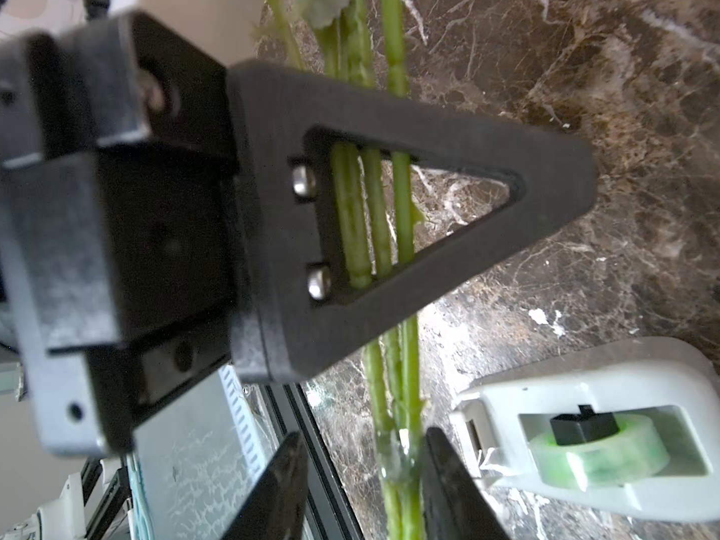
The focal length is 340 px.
1. closer to the fingers: the stems or the dispenser
Reply in plain English.
The stems sits closer.
